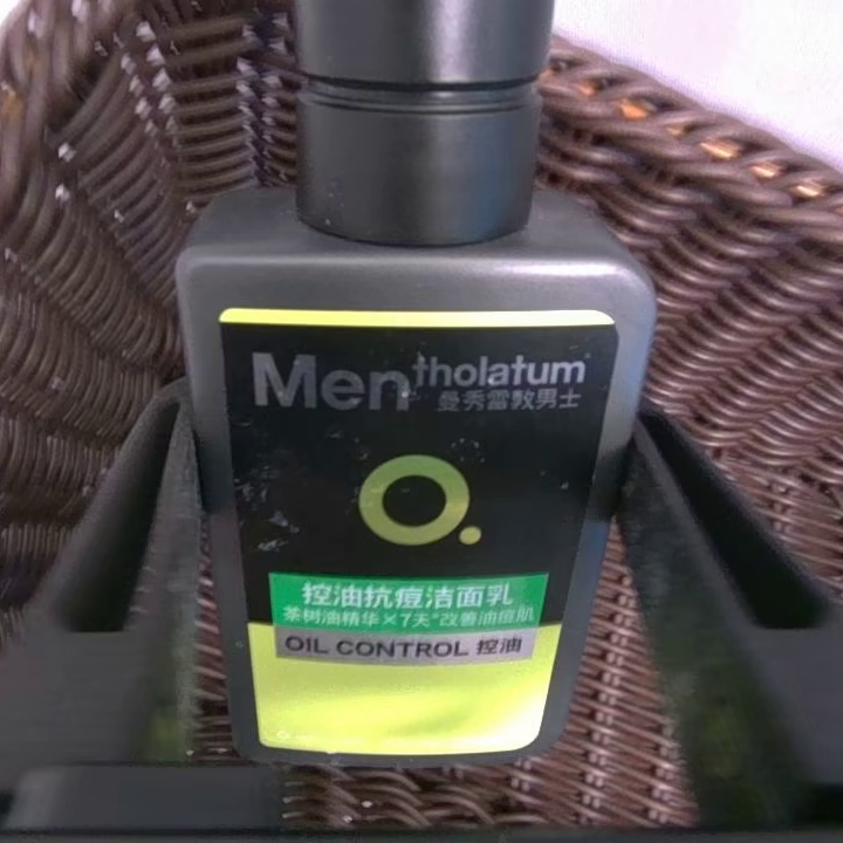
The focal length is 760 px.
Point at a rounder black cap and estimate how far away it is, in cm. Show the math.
Position in the image: (420, 153)
Opposite edges: (299, 123), (537, 123)
Size in pixels = 537 - 299 = 238 px
Actual size ≈ 3.3 cm
Depth = focal length * actual size / size in pixels = 760 * 3.3 / 238 = 10.5 cm
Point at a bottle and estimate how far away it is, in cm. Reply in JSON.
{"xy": [415, 492], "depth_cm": 11.6}
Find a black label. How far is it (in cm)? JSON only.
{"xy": [415, 434], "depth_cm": 11.2}
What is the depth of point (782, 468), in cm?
24.5
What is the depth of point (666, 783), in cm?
22.5
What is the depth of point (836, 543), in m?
0.246
